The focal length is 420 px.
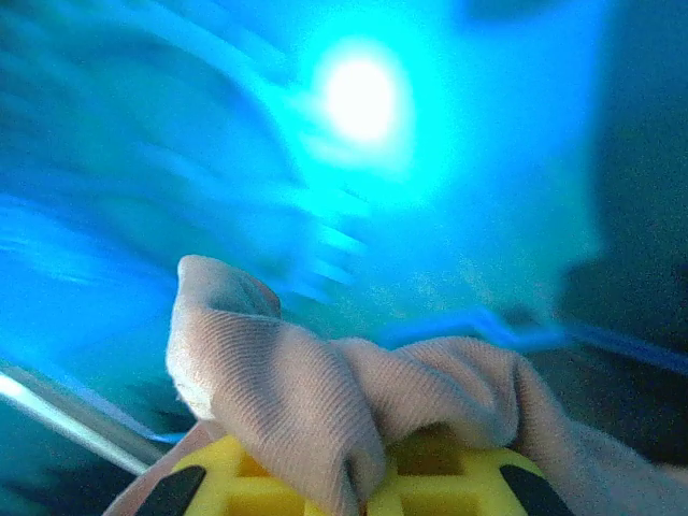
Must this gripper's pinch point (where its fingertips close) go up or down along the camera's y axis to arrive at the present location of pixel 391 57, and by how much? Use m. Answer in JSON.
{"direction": "up", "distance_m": 0.140}

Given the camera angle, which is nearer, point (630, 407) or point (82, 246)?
point (630, 407)

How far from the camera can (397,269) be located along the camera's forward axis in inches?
12.44

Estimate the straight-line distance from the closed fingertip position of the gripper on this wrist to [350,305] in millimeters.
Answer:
266

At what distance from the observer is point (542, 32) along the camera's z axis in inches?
7.42

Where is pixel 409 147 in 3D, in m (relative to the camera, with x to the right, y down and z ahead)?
(0.037, -0.068, 0.248)

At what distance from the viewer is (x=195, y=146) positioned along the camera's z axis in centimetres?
29.1

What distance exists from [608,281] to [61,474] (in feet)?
2.898

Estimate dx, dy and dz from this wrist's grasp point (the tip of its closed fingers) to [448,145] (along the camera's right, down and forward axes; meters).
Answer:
(0.057, -0.101, 0.147)

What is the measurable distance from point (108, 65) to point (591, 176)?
298 millimetres

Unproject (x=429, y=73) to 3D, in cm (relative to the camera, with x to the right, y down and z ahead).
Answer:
(4.3, -9.7, 21.6)

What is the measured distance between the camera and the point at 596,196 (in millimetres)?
234

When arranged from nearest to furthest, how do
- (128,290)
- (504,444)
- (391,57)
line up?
(504,444), (391,57), (128,290)

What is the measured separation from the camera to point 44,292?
0.505 metres

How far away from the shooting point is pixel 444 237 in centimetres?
28.3

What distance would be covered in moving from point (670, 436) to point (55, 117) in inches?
21.75

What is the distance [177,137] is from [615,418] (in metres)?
0.416

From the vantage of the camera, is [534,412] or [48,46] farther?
[48,46]

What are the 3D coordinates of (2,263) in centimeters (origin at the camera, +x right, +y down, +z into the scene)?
(-40.0, 0.2, 48.5)

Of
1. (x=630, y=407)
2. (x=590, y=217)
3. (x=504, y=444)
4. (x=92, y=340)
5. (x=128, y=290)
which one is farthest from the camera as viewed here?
(x=92, y=340)

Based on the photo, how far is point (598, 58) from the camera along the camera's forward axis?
190 mm

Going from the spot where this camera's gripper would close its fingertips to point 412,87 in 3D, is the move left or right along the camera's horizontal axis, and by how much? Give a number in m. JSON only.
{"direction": "right", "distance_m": 0.034}

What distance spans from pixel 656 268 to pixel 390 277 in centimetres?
17.0

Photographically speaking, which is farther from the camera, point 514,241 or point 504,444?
point 514,241

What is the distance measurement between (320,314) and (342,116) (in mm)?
189

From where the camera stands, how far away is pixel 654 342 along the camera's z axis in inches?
11.43

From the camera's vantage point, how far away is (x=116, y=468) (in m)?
0.795
